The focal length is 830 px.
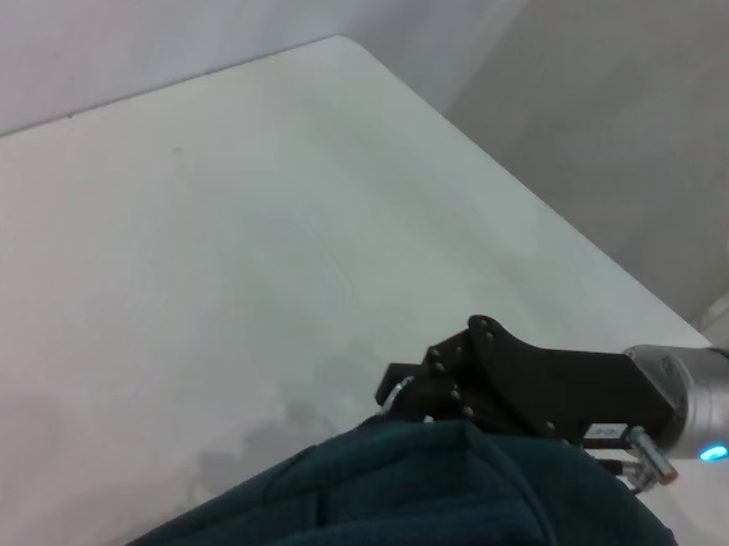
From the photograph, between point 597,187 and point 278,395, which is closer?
point 278,395

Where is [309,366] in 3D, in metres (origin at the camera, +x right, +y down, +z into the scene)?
(-0.031, 0.054, 0.473)

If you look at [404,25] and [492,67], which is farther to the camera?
[492,67]

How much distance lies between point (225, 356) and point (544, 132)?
1196 millimetres

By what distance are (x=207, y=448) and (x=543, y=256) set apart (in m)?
0.404

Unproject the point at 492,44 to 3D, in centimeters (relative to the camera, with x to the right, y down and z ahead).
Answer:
(22.4, -40.2, 145.9)

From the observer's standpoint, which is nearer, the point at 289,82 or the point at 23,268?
the point at 23,268

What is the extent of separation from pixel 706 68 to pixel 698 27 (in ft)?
0.227

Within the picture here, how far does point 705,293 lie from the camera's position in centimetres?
157.5

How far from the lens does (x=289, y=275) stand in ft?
1.687

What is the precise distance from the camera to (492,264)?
66.1 cm

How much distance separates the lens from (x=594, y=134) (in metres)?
1.497

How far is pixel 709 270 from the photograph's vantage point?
1550mm

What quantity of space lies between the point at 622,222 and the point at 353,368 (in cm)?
118.0

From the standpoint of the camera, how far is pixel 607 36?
142.0 centimetres

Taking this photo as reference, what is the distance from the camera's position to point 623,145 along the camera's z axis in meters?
1.488

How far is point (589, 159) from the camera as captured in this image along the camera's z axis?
1.520 metres

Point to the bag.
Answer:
(421,530)
